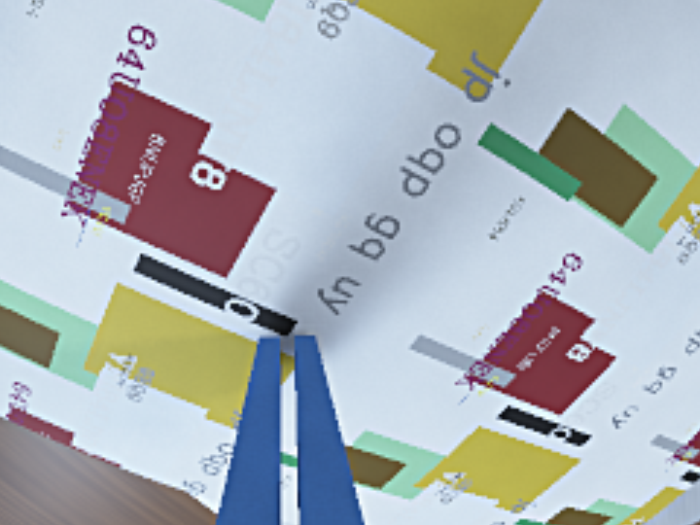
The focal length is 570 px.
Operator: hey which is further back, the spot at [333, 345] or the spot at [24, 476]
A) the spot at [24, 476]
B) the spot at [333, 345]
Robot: A) the spot at [24, 476]
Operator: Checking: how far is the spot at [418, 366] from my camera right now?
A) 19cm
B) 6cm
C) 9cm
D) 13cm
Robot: D) 13cm
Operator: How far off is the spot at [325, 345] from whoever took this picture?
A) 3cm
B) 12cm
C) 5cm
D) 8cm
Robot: B) 12cm
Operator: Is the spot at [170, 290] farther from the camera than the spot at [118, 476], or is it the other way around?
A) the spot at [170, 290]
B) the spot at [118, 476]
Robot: B) the spot at [118, 476]
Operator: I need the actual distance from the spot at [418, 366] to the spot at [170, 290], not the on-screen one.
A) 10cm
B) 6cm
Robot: B) 6cm
